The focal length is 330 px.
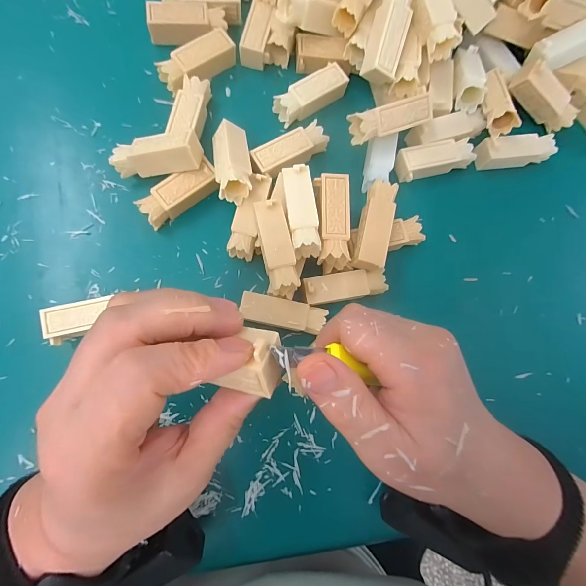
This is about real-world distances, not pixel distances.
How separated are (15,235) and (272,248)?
0.618 ft

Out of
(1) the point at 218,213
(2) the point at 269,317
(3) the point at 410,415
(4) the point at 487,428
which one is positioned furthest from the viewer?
(1) the point at 218,213

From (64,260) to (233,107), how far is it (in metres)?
0.179

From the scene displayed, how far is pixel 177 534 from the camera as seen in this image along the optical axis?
0.591 ft

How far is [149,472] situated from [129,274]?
6.32 inches

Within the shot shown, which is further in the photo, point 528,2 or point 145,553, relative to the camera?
point 528,2

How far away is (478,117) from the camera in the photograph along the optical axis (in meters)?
0.273

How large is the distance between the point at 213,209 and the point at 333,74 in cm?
14.6

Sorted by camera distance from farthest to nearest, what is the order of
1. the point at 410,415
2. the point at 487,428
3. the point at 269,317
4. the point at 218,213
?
the point at 218,213
the point at 269,317
the point at 487,428
the point at 410,415

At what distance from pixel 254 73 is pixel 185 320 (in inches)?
10.02

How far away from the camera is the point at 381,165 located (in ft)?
0.848

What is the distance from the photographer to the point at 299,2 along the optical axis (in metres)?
0.247

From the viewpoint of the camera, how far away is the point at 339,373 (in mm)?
130

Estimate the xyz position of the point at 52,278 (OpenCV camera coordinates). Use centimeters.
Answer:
(-17.1, -1.0, 23.2)

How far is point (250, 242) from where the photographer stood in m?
0.235

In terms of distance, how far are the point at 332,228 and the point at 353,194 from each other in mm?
69

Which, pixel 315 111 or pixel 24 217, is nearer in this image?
pixel 24 217

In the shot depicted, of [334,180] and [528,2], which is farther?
[528,2]

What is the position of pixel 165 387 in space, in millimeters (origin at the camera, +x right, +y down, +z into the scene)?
(-39, 29, 100)

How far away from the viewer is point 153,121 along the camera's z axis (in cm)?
26.4

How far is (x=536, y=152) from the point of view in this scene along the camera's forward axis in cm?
27.5

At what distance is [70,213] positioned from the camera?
0.242 metres

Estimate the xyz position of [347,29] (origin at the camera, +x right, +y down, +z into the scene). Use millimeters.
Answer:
(42, -203, 257)
